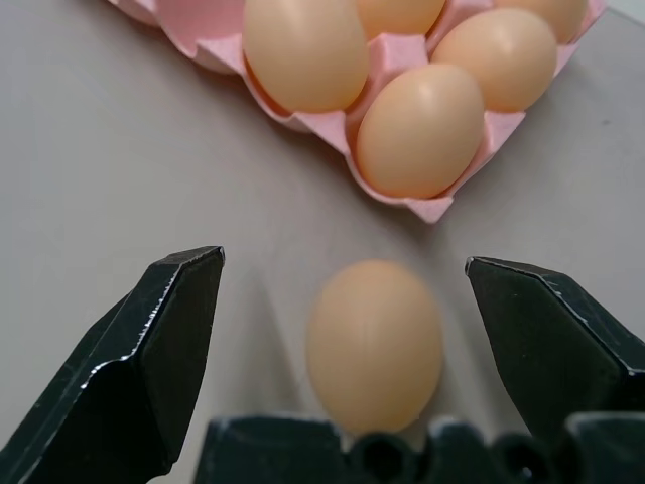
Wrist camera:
Question: So how far away from us is the surface at (600, 115) in this picture (millimeters)? Digits only.
Answer: 184

Question: Please identify which of the surface at (395, 98) and the surface at (392, 417) is nearest the camera.
Answer: surface at (392, 417)

Question: Which of the surface at (374, 316) and the surface at (165, 450) is the camera farther from?
Answer: surface at (374, 316)

Question: How far does the surface at (391, 425) lie from the point of view of this shot (millimeters)? Digits only.
Answer: 101

Question: How far is the surface at (343, 143) from where the picture was taken (millimeters)? Digits only.
Answer: 132

Question: Q: distance between the surface at (600, 115) and the surface at (165, 450) (millimeters)? Digits only.
Answer: 219

